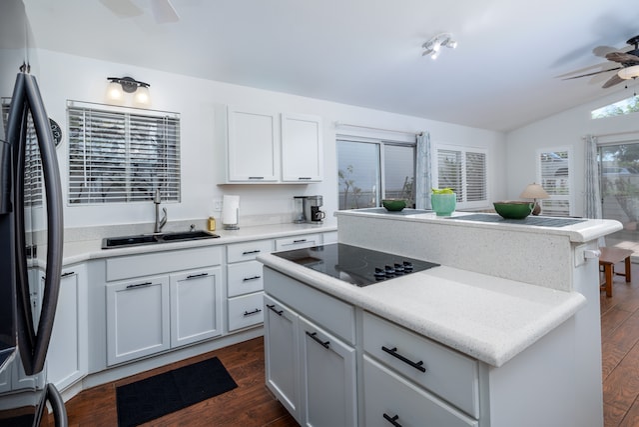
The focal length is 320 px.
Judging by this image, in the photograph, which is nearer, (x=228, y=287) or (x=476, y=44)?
(x=228, y=287)

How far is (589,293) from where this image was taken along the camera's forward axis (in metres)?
1.25

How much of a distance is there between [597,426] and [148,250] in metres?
2.62

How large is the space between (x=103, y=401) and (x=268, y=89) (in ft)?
9.87

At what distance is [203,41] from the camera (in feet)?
8.32

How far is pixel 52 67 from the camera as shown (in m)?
2.42

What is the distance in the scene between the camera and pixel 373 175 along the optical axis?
4.55m

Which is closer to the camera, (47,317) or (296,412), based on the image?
(47,317)

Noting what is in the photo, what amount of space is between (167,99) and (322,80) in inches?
61.5

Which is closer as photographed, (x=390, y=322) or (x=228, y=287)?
(x=390, y=322)

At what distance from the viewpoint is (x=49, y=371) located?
1.84 metres

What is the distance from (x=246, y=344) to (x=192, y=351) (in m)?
0.43

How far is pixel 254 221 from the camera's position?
11.1 feet

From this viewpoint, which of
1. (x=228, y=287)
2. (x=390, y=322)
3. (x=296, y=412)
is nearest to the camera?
(x=390, y=322)

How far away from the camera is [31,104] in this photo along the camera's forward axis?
694 millimetres

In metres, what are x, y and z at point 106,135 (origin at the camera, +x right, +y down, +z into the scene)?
(-1.77, -0.65, 2.65)

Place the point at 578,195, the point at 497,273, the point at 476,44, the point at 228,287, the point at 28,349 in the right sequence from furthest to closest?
the point at 578,195 > the point at 476,44 > the point at 228,287 > the point at 497,273 > the point at 28,349

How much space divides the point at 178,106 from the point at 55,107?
897mm

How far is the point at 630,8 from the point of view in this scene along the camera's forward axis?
9.82 feet

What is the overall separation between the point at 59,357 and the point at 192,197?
1.56 metres

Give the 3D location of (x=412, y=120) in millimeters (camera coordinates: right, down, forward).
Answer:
(1444, -1436, 4938)

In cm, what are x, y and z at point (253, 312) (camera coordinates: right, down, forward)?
(-57, 84, 272)

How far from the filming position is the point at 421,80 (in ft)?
12.4
